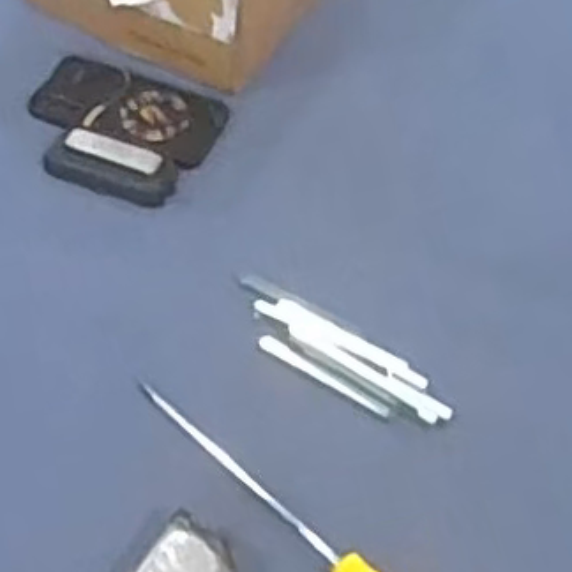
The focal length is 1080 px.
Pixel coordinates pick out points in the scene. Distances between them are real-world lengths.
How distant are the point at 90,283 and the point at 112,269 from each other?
2.1 centimetres

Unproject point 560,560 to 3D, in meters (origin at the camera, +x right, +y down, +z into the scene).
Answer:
(0.174, 0.176, 0.738)

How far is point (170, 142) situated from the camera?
90.3cm

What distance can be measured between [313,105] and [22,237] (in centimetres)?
27.7

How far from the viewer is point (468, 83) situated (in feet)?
3.010

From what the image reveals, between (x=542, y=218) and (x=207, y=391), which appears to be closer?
(x=207, y=391)

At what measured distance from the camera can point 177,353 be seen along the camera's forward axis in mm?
782

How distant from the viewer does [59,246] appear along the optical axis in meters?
0.825

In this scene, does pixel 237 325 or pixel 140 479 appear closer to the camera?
pixel 140 479

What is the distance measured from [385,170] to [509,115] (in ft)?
0.369

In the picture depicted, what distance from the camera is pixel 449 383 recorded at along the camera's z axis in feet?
2.598

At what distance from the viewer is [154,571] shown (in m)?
0.650

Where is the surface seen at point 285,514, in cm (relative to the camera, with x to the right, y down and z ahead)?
(-0.2, 14.7, 71.5)

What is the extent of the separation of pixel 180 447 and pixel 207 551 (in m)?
0.096

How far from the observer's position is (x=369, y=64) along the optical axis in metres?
0.951

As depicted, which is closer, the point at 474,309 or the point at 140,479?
the point at 140,479

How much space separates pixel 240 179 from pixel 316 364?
181mm

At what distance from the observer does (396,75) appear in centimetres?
93.8

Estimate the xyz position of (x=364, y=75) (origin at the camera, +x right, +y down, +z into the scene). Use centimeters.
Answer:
(6.7, -18.3, 94.5)

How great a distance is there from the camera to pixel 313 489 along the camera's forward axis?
0.733 m

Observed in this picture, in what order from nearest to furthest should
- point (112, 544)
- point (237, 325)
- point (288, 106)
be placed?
point (112, 544)
point (237, 325)
point (288, 106)

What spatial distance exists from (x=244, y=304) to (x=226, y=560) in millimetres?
214

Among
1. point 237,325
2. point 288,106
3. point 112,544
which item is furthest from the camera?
point 288,106
